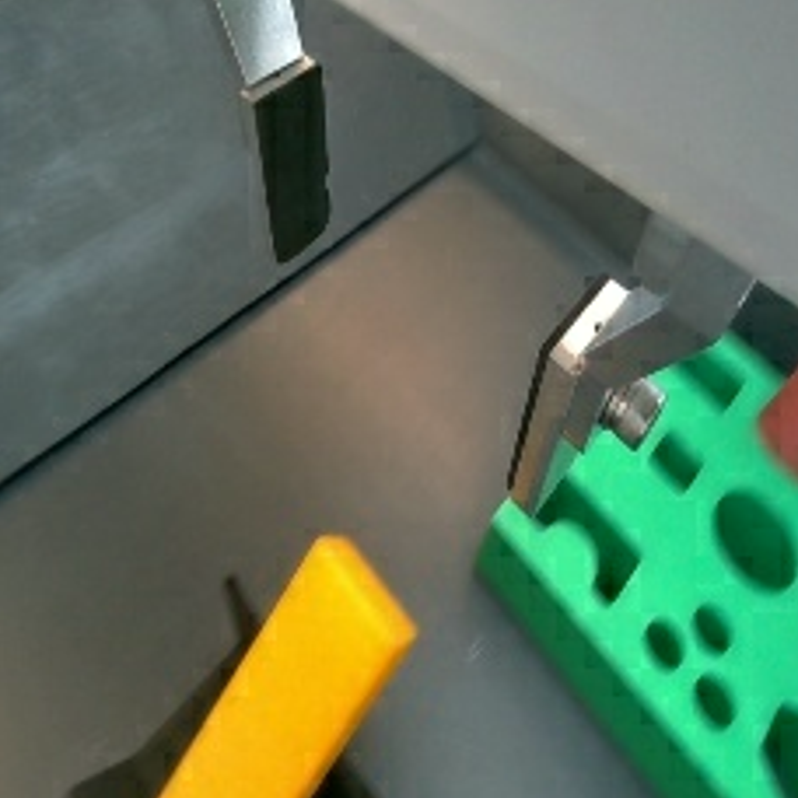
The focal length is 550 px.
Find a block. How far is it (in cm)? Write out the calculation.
Pixel: (337, 631)
Endpoints: (220, 700), (327, 767)
Apparent size = sqrt((327 - 220)^2 + (767 - 700)^2) = 126 px
Actual size ≈ 5.4 cm
Depth = focal length * actual size / apparent size = 550 * 5.4 / 126 = 23.6 cm
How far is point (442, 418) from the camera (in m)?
0.417
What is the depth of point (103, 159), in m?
0.382
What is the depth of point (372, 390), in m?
0.423
